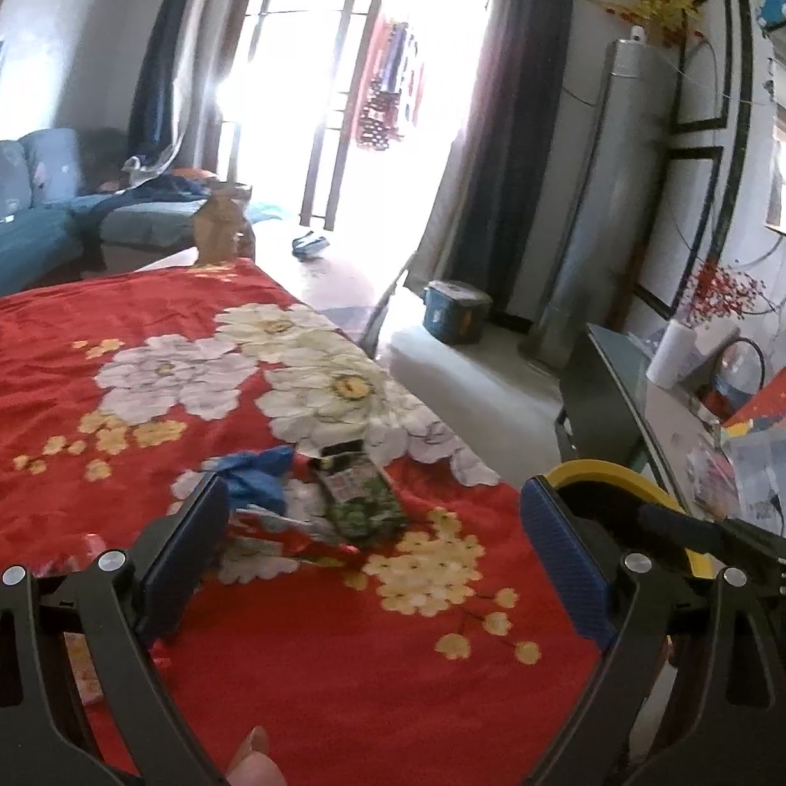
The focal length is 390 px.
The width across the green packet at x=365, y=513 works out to 4.7 cm.
